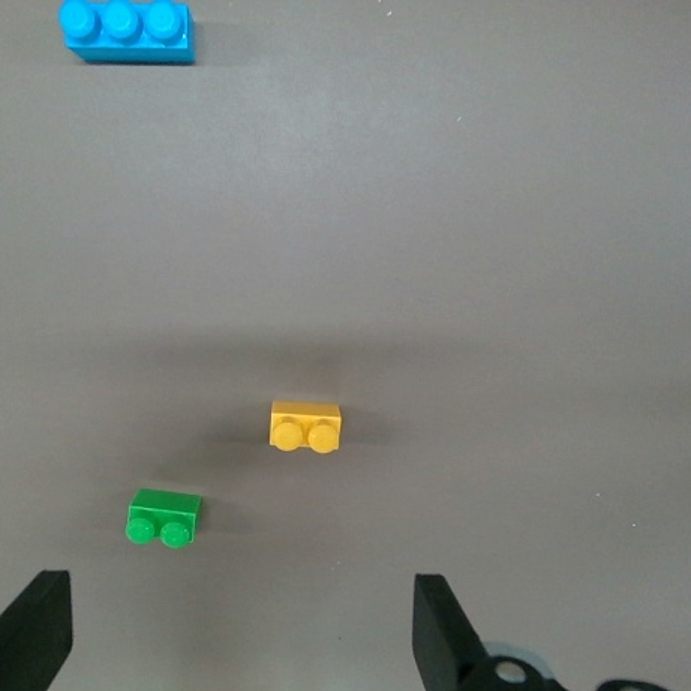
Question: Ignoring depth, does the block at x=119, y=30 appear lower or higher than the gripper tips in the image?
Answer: The block at x=119, y=30 is higher in the image.

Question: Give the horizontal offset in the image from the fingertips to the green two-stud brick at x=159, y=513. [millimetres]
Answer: The lateral move that lines the hand up with the green two-stud brick at x=159, y=513 is 104 millimetres left.

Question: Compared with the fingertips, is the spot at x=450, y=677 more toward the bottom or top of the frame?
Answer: The spot at x=450, y=677 is closer to the bottom edge than the fingertips.

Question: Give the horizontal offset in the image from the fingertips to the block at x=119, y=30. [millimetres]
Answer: The lateral move that lines the hand up with the block at x=119, y=30 is 112 millimetres left.

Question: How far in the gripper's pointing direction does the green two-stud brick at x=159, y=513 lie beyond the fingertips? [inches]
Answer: The forward offset of the green two-stud brick at x=159, y=513 from the gripper's fingertips along the approach axis is 14.4 inches.

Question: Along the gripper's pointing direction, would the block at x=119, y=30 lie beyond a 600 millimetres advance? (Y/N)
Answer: N

